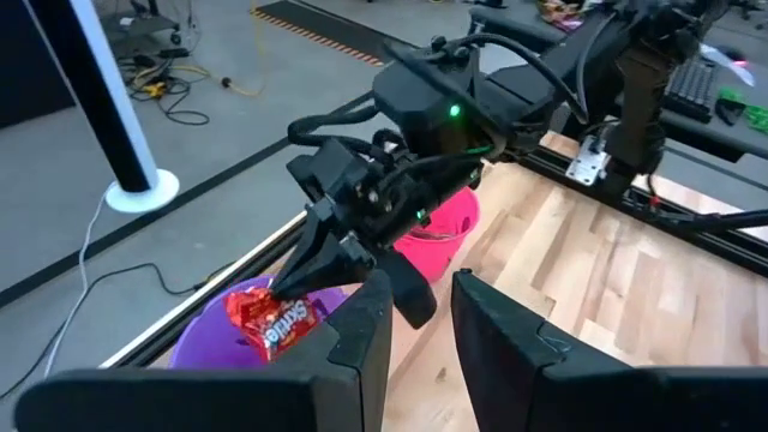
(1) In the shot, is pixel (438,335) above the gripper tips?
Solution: No.
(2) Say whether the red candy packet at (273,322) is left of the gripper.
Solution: yes
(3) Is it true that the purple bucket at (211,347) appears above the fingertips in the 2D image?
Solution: No.
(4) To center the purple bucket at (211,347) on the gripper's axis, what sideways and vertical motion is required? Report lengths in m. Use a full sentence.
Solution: The sideways and vertical offset from the gripper's axis to the purple bucket at (211,347) is 0.180 metres to the left and 0.188 metres down.
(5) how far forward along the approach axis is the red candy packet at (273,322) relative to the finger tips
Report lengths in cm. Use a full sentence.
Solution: In the pointing direction, the distance still to close between the jaws and the red candy packet at (273,322) is 17.5 centimetres.
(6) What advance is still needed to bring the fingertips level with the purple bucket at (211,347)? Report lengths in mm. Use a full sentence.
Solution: Only counting the approach direction, the purple bucket at (211,347) is forward of the fingertip plane by 211 millimetres.
